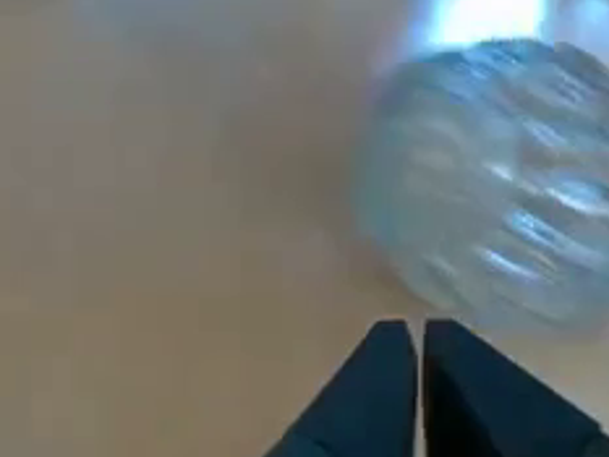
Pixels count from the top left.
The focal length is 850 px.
The spot at (592, 432) has a depth from the camera of 7.3 cm.
Seen from the camera, the spot at (186, 398) lies at a depth of 13.7 cm.
The camera is separated from the spot at (354, 432) by 7.3 cm.
Of the spot at (477, 11) and the spot at (95, 157), the one in front from the camera's view is the spot at (95, 157).
The depth at the spot at (283, 330) is 15.7 cm.
